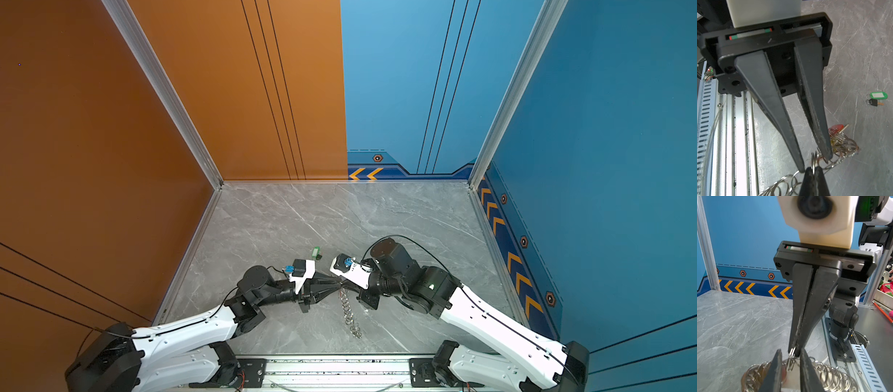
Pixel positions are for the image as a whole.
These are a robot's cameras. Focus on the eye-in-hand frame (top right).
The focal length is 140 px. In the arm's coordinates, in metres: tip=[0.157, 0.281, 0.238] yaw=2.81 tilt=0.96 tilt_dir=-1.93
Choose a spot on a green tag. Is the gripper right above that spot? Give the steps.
Green tag: at (878, 96)
Going straight down, the gripper lands at: (808, 173)
Offset right in the picture ≈ 0.192 m
Offset up in the picture ≈ 0.175 m
Picture right, in the arm's axes = (cos(yaw), sin(yaw)) = (cos(2.81), sin(2.81)) = (-0.946, 0.326)
Picture up, in the arm's axes = (-sin(yaw), cos(yaw)) = (-0.326, -0.946)
Move = offset right × picture right + offset up × picture up = 0.192 × (-0.946, 0.326) + 0.175 × (-0.326, -0.946) = (-0.239, -0.103) m
Goal = tip + move = (0.157, 0.281) + (-0.239, -0.103) = (-0.082, 0.178) m
Distance to move = √((-0.239)² + (-0.103)²) = 0.260 m
Lined up (within 0.02 m)? 0.260 ≥ 0.02, so no
